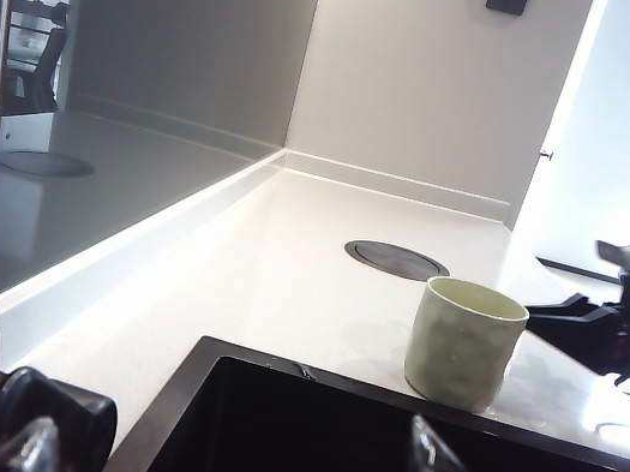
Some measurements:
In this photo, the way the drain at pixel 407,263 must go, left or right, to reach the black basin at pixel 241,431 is left.
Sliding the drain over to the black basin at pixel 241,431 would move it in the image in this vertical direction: down.
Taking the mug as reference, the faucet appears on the left side in the photo.
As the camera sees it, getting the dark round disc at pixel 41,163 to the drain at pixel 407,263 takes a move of 38.1cm to the right, 11.0cm down and 44.8cm forward.
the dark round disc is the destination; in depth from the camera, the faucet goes farther
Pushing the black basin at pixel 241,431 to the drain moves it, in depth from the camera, farther
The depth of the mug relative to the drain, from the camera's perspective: closer.
